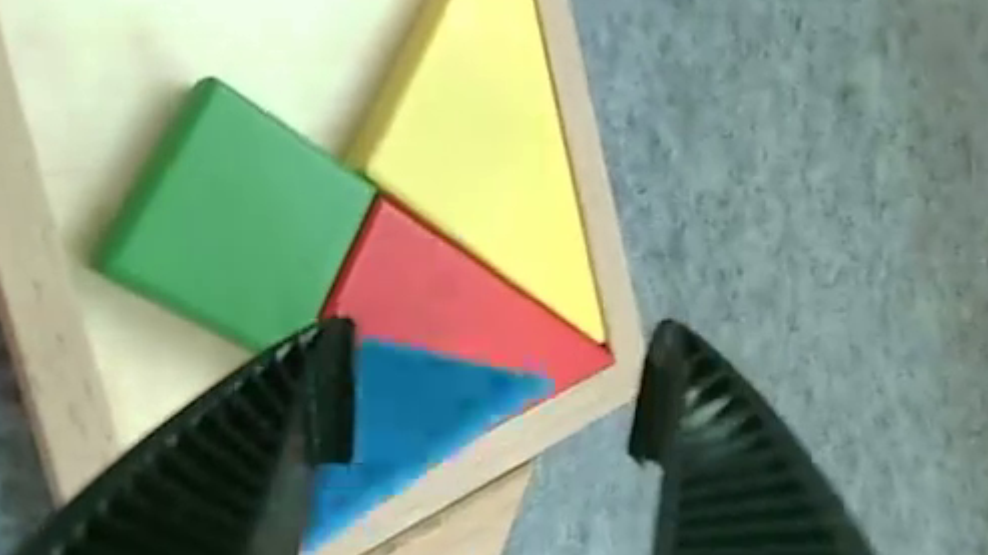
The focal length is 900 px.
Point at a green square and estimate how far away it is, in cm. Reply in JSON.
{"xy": [237, 215], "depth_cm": 14.3}
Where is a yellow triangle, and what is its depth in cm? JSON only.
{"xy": [506, 125], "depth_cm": 17.8}
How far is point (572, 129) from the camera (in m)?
0.19
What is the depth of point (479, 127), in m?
0.17
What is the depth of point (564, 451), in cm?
19.5
